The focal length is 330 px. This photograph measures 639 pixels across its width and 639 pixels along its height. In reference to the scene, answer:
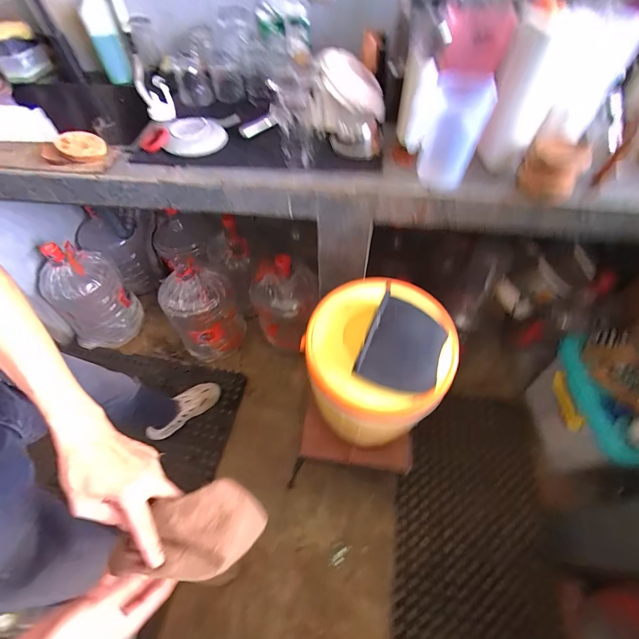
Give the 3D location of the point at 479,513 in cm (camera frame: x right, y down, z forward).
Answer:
(58.1, 70.4, 117.9)

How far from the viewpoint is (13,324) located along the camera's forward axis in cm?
39.5

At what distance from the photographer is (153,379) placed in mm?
1495

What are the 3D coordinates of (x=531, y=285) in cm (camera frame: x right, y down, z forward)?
(73.1, -11.8, 112.1)

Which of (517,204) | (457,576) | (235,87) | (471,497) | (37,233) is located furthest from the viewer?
(37,233)

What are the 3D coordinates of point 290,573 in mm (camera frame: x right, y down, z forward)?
(-97, 849, 1089)

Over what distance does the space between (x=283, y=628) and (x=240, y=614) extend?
0.460 ft

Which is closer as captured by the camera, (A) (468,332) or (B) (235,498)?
(B) (235,498)

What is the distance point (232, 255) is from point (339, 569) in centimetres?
122.7

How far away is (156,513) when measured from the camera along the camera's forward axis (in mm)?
373

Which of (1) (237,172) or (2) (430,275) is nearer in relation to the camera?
(1) (237,172)

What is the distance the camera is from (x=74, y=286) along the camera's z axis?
1.364m

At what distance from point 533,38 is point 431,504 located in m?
1.324

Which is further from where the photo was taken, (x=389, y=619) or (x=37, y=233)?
(x=37, y=233)

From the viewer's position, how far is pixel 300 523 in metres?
1.158

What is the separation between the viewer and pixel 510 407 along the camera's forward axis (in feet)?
4.361

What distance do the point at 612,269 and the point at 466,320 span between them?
1.719ft

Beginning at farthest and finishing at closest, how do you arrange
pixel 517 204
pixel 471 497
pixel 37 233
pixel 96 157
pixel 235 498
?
pixel 37 233 > pixel 471 497 > pixel 96 157 > pixel 517 204 > pixel 235 498

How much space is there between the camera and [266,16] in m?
0.987

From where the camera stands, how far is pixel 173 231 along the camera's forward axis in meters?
1.506

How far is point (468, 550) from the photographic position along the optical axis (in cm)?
112.3

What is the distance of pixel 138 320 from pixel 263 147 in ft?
4.136

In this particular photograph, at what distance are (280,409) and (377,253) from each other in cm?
74.2
